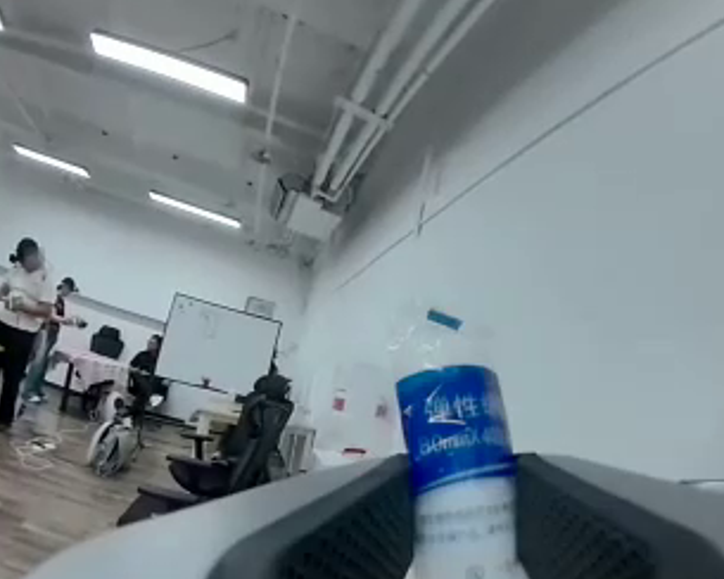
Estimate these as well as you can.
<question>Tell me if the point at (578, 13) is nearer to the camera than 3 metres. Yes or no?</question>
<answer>Yes.</answer>
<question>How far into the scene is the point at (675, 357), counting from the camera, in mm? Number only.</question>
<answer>522</answer>
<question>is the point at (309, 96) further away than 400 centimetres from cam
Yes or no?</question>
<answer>No.</answer>
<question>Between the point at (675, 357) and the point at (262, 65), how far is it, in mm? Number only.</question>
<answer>3542</answer>
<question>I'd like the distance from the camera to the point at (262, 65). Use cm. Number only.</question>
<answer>291.9</answer>
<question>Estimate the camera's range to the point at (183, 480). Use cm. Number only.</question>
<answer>187.9</answer>
